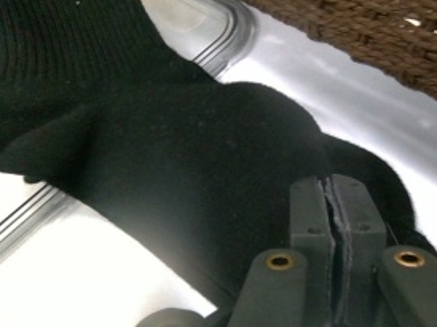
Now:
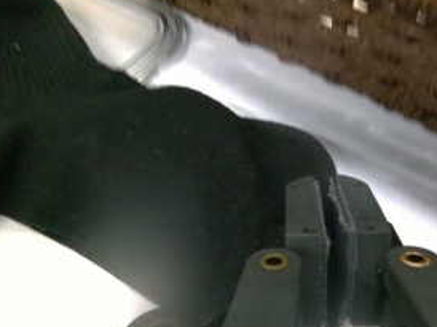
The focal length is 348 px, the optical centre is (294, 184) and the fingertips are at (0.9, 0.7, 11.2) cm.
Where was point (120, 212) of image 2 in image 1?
[189, 207]
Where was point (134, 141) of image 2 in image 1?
[207, 131]
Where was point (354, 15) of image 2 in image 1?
out of view
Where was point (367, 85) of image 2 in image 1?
out of view
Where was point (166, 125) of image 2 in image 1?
[242, 117]
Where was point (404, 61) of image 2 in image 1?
out of view
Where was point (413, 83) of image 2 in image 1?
out of view
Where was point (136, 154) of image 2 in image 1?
[208, 144]
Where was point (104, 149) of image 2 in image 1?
[175, 137]
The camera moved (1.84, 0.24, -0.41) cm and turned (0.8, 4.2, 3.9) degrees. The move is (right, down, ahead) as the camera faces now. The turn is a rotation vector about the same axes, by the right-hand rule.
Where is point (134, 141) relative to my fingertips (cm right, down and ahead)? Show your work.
Same point in image 1: (207, 131)
Lens distortion: small
Without the rotation = (207, 131) rotated by (-0.8, -4.2, -3.9) degrees = (176, 142)
Parallax in x = 176 - 134 = 42 px
Pixels from centre = 176 - 294 = -118 px
Depth = (focal length * move right - pixels from centre * move ahead) / parallax = (348 * 1.84 - (-118) * (-0.41)) / 42 = (640.32 - 48.38) / 42 = 591.94 / 42 = 14.1 cm
Right of the camera = (x - centre x) * depth / focal length = (134 - 294) * 14.1 / 348 = -6.5 cm
Down from the camera = (y - centre y) * depth / focal length = (141 - 184) * 14.1 / 348 = -1.7 cm
From the fingertips = (right, down, depth) - fingertips = (-6.5, -1.7, 14.1) - (0.9, 0.7, 11.2) = (-7.4, -2.4, 2.9) cm
Between the fingers? no
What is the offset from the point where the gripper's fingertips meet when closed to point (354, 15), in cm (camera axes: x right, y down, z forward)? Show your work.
Same point in image 1: out of view, so can't triangulate
Depth ~ 13.2 cm
Right of the camera = (x - centre x) * depth / focal length = (354 - 294) * 13.2 / 348 = 2.3 cm
Down from the camera = (y - centre y) * depth / focal length = (15 - 184) * 13.2 / 348 = -6.4 cm
From the fingertips = (right, down, depth) - fingertips = (2.3, -6.4, 13.2) - (0.9, 0.7, 11.2) = (1.4, -7.1, 2.0) cm
Between the fingers? no
